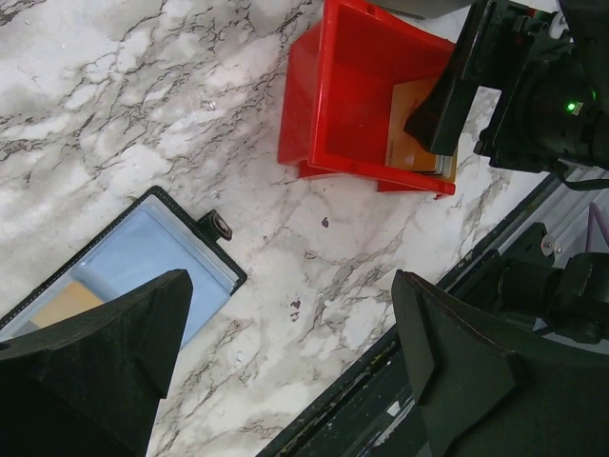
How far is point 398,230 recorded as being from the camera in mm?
391

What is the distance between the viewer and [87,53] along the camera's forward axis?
0.813ft

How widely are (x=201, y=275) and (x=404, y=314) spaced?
0.616 ft

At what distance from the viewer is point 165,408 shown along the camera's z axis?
29.0cm

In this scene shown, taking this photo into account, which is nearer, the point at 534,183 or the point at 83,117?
the point at 83,117

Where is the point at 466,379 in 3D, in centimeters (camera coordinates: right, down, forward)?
(3.7, 3.4, 8.5)

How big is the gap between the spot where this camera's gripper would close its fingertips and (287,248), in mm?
182

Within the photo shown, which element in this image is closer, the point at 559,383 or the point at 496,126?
the point at 559,383

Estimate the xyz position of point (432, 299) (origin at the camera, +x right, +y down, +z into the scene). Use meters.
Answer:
(0.037, 0.020, 0.111)

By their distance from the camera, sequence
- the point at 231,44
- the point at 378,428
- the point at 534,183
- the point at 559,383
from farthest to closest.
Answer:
1. the point at 534,183
2. the point at 378,428
3. the point at 231,44
4. the point at 559,383

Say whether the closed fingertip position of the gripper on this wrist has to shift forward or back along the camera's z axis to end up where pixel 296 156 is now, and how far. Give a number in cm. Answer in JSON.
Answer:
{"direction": "forward", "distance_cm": 13.5}

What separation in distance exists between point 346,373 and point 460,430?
0.987 feet

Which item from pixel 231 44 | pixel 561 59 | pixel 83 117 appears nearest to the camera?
pixel 561 59

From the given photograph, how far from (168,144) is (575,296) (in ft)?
1.32

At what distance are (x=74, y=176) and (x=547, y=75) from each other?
0.31m

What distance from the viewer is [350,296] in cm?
36.8

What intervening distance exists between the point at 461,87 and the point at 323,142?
0.339 ft

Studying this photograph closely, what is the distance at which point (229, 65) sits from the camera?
0.964ft

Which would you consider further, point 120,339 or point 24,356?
point 120,339

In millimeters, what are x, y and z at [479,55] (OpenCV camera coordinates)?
(111, -115, 240)

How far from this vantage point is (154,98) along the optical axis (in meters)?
0.27

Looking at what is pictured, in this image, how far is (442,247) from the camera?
42.4cm

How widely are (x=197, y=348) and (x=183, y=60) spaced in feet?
0.73

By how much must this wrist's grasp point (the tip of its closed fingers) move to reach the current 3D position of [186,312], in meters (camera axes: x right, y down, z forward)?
(-0.041, 0.012, -0.005)

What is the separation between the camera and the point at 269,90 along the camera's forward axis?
31.1cm

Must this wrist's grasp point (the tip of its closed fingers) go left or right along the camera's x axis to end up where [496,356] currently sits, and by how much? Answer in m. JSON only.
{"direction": "right", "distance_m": 0.043}

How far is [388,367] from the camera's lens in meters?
0.40
